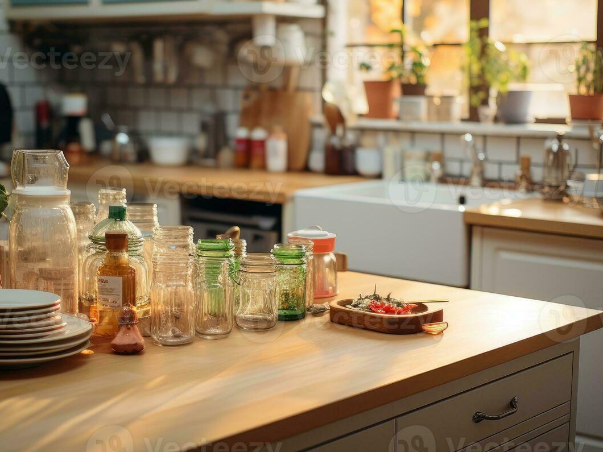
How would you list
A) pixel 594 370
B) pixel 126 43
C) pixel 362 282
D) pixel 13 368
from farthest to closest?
pixel 126 43, pixel 594 370, pixel 362 282, pixel 13 368

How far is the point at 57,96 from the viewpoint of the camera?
16.9 feet

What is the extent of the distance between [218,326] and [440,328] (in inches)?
16.3

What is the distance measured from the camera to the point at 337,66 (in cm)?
430

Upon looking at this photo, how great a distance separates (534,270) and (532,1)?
4.38 feet

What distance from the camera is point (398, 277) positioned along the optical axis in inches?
134

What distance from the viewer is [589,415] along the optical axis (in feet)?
9.68

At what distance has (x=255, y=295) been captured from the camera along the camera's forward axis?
1.72 m

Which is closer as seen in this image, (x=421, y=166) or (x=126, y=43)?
(x=421, y=166)

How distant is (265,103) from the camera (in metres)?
4.44

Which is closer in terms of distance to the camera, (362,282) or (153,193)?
(362,282)

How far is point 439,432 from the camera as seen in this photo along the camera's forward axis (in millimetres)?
1566

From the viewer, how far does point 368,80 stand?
4.12 meters

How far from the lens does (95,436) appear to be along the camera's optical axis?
117 cm

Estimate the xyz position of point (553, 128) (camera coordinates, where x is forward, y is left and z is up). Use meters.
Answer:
(3.58, -0.99, 0.38)

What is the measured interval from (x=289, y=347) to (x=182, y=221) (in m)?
2.40

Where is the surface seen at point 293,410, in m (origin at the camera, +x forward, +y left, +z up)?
(1.29, 0.01, -0.26)

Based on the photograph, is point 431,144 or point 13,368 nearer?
point 13,368

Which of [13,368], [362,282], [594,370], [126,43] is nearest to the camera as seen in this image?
[13,368]

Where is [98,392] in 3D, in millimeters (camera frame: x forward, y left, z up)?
(1355, 299, -246)

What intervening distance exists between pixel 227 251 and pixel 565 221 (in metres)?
1.54

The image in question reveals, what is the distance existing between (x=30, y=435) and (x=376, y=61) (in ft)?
10.8

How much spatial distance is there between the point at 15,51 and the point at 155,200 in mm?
1536
